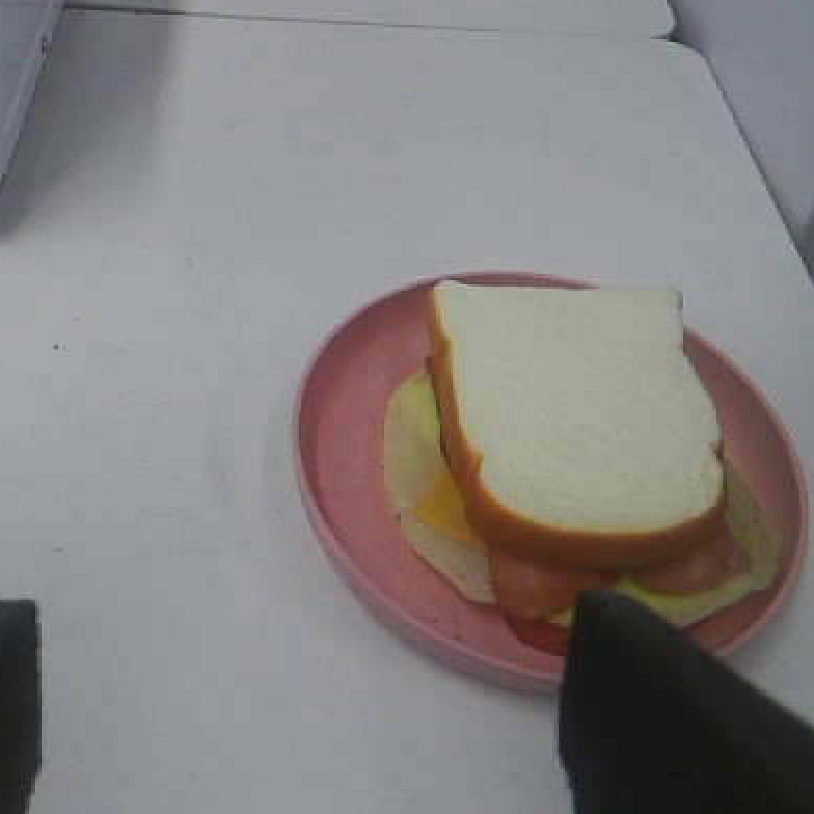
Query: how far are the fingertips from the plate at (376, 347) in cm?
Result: 35.8 cm
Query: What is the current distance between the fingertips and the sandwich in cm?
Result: 28.0 cm
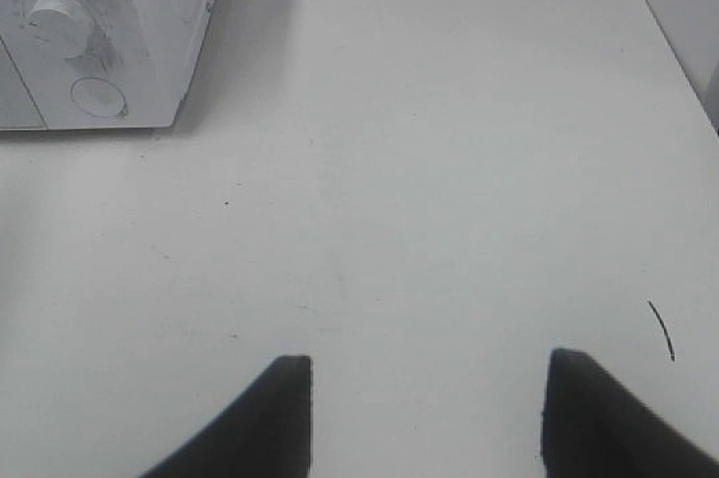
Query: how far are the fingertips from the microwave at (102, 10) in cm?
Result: 40.5 cm
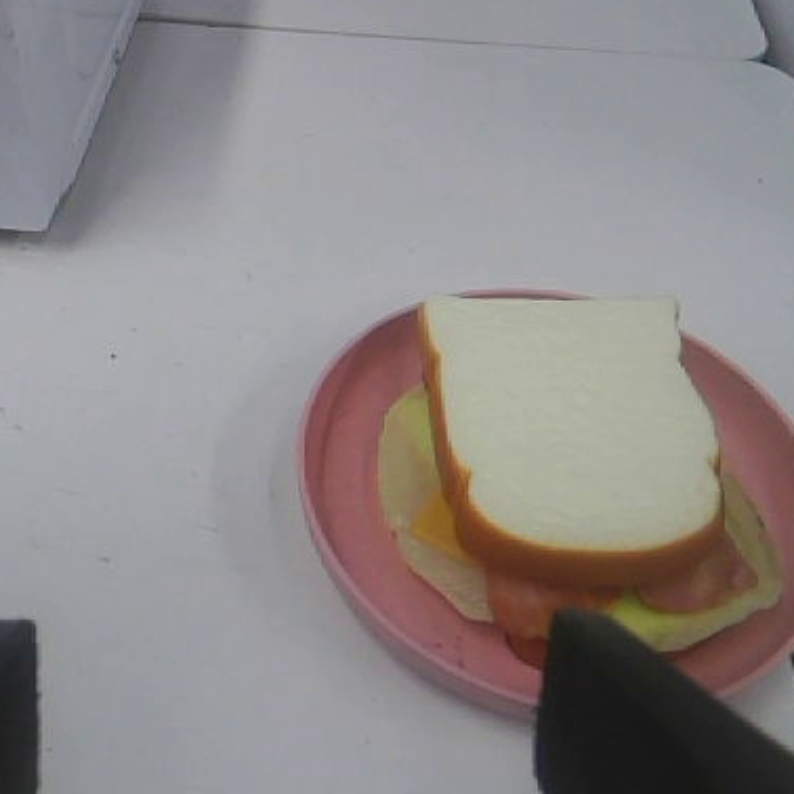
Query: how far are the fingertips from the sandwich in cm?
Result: 28.2 cm
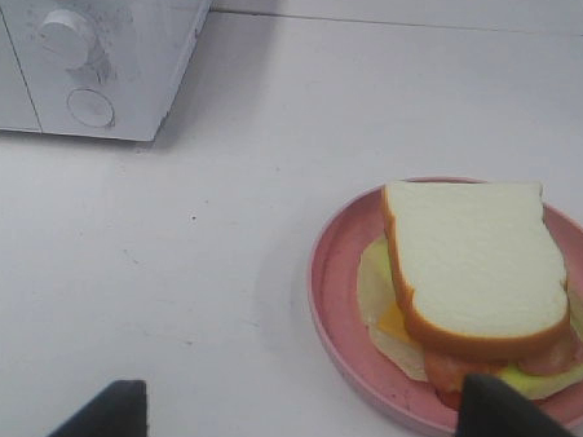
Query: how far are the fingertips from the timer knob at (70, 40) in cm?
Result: 39.7 cm
